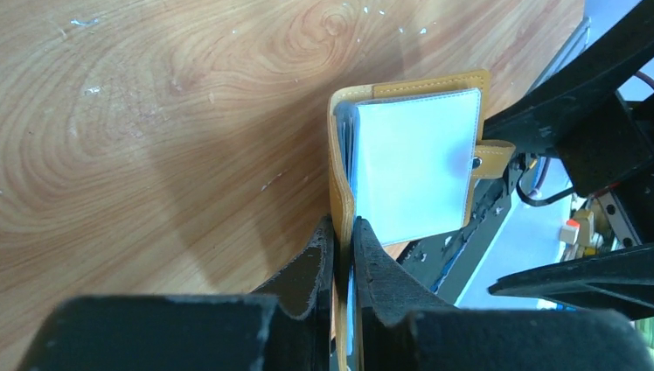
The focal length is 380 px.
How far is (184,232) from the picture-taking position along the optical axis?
145 mm

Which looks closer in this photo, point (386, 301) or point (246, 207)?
point (386, 301)

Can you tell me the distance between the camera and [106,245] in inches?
4.97

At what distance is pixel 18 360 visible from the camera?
115 mm

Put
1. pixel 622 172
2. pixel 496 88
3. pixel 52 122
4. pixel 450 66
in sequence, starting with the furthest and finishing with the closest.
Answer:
pixel 496 88 → pixel 450 66 → pixel 622 172 → pixel 52 122

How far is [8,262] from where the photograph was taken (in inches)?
4.28

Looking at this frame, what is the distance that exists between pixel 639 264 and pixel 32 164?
21.5cm

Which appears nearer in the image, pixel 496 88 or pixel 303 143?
pixel 303 143

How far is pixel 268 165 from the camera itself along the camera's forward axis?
0.168 metres

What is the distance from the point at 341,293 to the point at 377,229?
0.099 m

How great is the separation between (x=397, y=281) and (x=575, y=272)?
0.117 m

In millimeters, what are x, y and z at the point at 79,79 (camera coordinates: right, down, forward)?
(-71, -30, 111)

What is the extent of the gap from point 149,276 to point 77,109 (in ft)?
0.202

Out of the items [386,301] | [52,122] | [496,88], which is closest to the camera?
[386,301]

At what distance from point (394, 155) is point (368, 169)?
15mm

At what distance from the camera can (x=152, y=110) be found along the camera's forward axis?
128mm

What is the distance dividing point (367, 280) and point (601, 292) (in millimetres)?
158

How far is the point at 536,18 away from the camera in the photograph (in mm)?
395

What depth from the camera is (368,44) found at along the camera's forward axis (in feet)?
0.657

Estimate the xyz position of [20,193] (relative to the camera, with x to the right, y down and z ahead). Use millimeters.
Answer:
(-83, 2, 107)

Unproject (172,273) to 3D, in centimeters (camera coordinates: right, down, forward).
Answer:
(-5.8, 3.3, 14.5)

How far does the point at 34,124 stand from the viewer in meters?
0.106

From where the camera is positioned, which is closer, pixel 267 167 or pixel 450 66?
pixel 267 167
